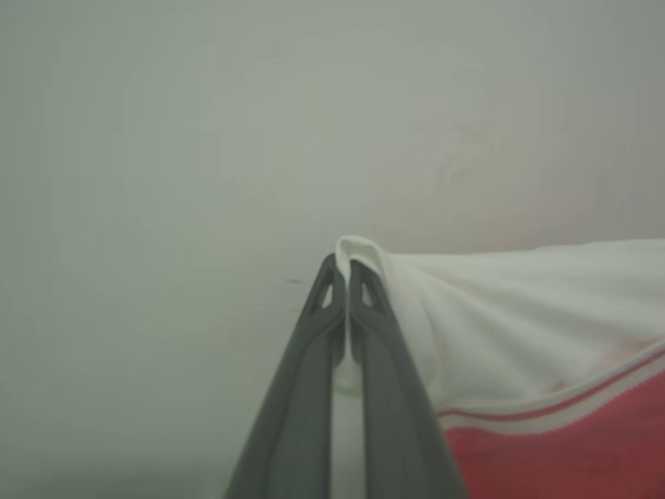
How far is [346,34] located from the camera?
0.761 feet

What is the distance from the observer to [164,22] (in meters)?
0.226

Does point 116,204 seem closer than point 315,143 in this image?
No

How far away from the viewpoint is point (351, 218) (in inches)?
10.51

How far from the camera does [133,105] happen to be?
0.832ft

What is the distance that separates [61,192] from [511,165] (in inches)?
14.21

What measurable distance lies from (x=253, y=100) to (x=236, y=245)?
0.117 meters

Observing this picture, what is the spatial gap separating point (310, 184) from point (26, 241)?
0.282 meters

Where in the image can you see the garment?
(612, 388)

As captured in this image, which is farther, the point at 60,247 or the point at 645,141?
the point at 60,247

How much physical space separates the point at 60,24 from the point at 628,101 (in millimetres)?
411

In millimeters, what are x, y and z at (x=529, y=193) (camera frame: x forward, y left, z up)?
(240, -146, 42)

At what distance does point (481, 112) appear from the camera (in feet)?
0.730

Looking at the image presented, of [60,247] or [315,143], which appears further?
[60,247]

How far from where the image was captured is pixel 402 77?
226 millimetres

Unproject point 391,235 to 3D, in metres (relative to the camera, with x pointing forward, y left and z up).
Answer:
(0.268, -0.047, 0.012)

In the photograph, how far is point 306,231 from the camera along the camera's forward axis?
0.277 meters

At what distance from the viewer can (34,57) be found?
0.819 feet
